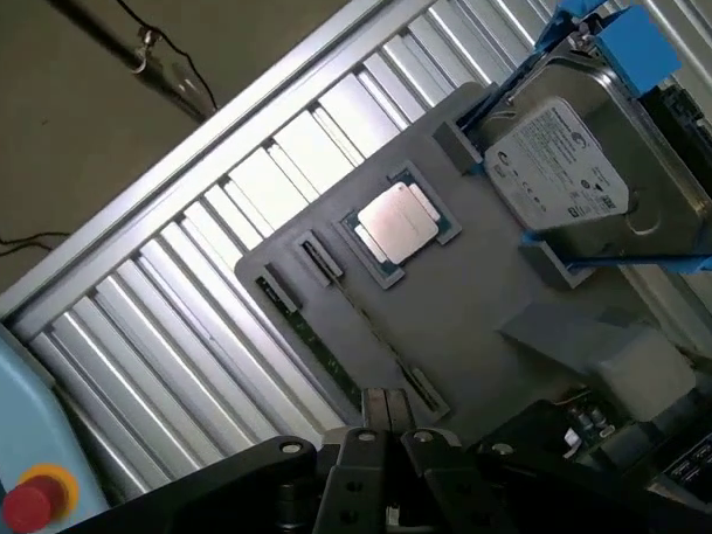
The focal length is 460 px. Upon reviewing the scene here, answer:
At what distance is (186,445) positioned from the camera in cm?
32.1

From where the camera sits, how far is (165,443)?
0.320m

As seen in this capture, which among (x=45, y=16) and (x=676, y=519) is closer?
(x=676, y=519)

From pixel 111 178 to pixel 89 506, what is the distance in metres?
1.066

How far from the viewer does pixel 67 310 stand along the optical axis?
0.318 metres

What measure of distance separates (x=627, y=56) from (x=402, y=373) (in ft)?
0.713

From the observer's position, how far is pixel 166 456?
12.62 inches

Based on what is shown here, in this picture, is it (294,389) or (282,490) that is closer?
(282,490)

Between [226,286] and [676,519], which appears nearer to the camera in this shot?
[676,519]

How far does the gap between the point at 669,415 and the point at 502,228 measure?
0.586 ft

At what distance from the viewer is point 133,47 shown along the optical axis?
49.0cm

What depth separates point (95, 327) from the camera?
317 millimetres

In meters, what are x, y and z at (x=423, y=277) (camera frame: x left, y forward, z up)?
(-0.045, 0.309, -0.007)

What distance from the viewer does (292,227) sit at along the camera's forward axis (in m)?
0.309

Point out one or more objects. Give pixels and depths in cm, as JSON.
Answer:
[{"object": "grey tray", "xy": [465, 302], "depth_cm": 31.0}, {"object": "ram", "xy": [329, 361], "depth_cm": 29.5}]

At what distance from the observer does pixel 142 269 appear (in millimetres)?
319

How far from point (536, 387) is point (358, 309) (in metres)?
0.132

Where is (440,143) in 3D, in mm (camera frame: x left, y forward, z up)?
(-55, 303, 81)
